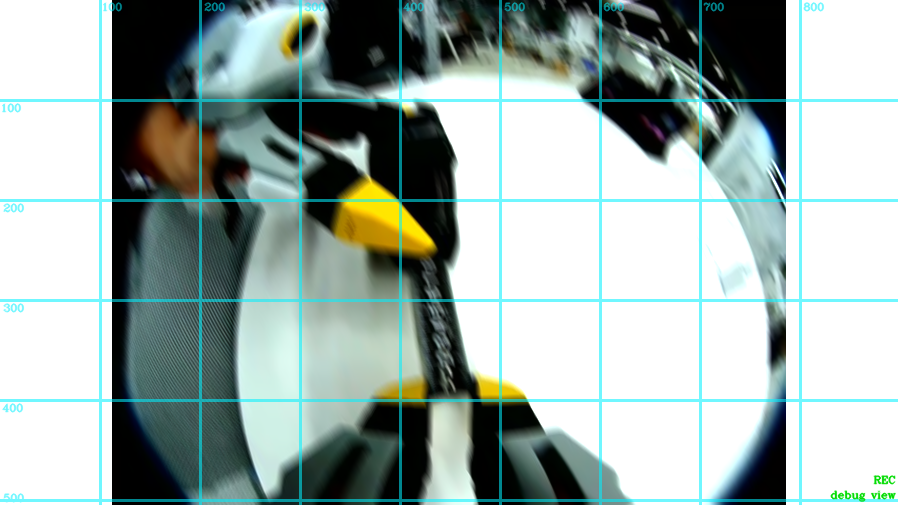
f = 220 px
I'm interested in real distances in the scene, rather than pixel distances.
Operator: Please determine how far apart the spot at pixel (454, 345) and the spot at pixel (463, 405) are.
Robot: 0.044 meters or so.
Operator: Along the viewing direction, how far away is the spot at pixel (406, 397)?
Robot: 0.080 meters, roughly.
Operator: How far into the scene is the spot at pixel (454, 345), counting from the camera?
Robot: Depth: 0.114 meters.
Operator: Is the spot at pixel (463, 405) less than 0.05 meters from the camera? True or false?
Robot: False
